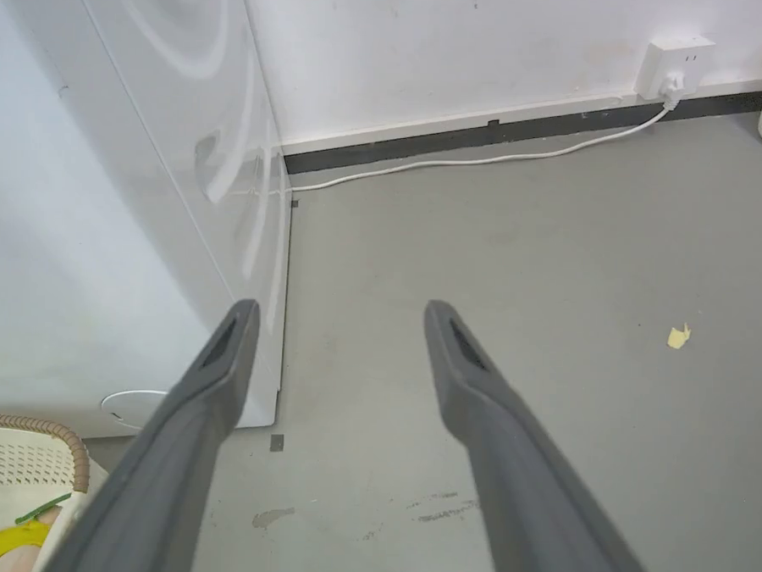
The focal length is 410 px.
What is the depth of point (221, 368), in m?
0.085
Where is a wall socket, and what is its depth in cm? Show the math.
Position in the image: (681, 56)
Opposite edges: (640, 70), (711, 65)
Apparent size = √((711 − 640)² + (70 − 65)²) = 71 px
Physical size ≈ 11.0 cm
Depth = focal length × physical size / apparent size = 410 × 11.0 / 71 = 63.5 cm
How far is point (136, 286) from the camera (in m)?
0.285
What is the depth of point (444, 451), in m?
0.464
